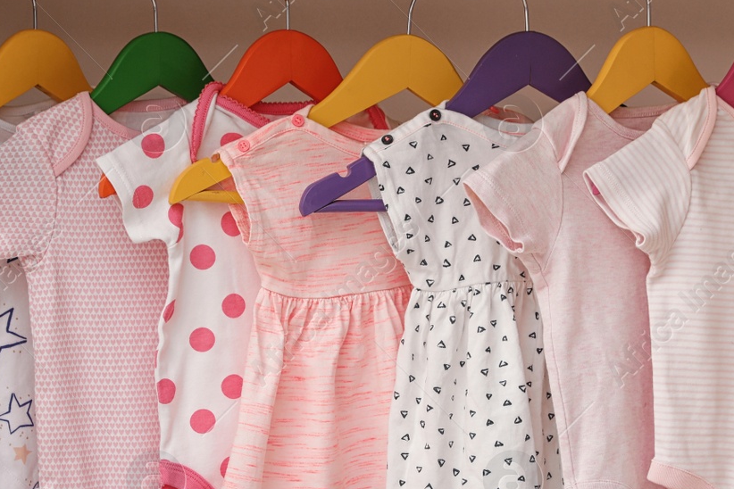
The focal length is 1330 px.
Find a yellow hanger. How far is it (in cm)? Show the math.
Pixel: (392, 70)
Edges: (324, 125), (428, 42)
Size in pixels = sqrt((428 - 324)**2 + (125 - 42)**2) = 133 px
Actual size ~ 10.3 cm
Distance from the camera = focal length * actual size / size in pixels = 1330 * 10.3 / 133 = 103.0 cm
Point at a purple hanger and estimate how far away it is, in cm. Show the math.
Pixel: (472, 99)
Edges: (301, 213), (555, 42)
Size in pixels = sqrt((555 - 301)**2 + (213 - 42)**2) = 306 px
Actual size ~ 23.5 cm
Distance from the camera = focal length * actual size / size in pixels = 1330 * 23.5 / 306 = 102.1 cm
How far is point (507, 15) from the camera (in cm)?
128.2
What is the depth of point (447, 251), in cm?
100.6
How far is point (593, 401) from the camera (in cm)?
99.7
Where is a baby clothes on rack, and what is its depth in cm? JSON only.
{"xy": [89, 360], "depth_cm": 107.4}
